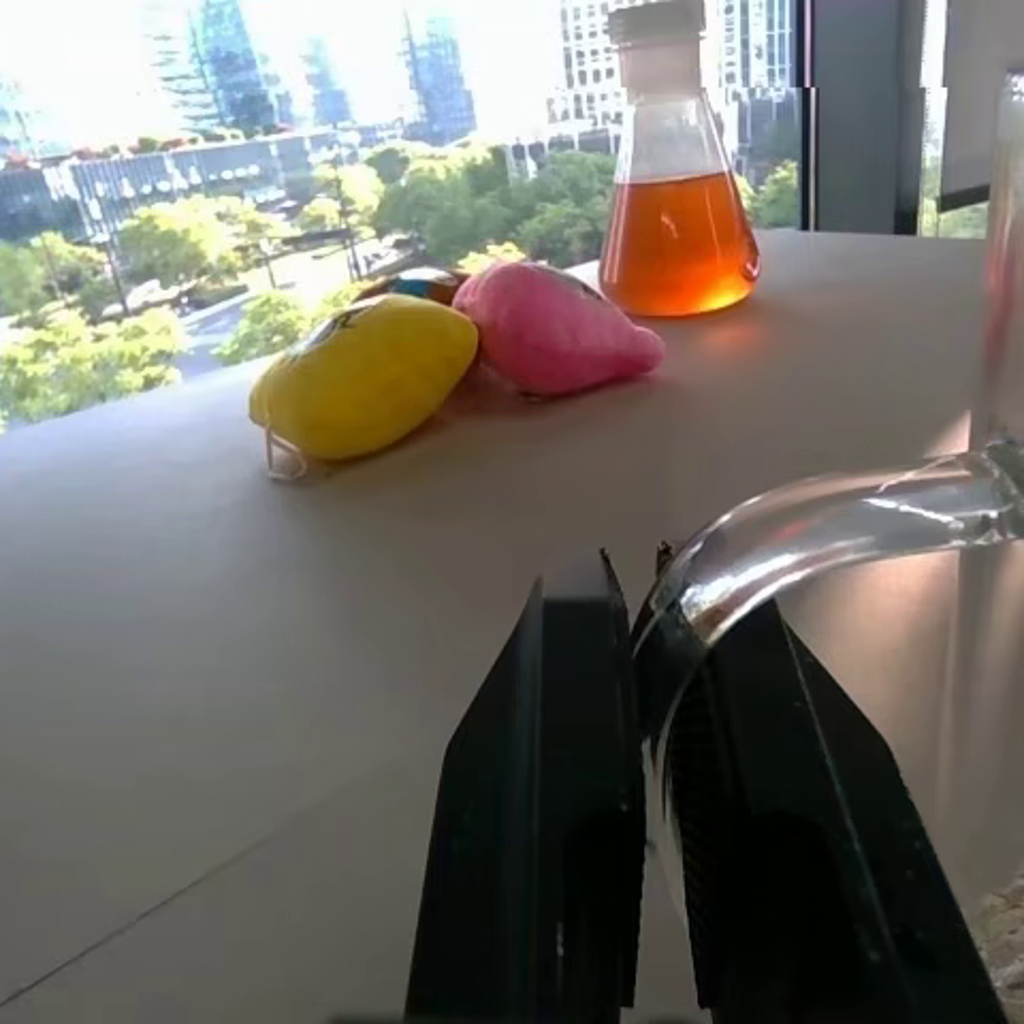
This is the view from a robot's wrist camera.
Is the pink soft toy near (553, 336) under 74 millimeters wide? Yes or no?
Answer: yes
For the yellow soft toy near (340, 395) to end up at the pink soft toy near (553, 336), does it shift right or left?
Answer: right
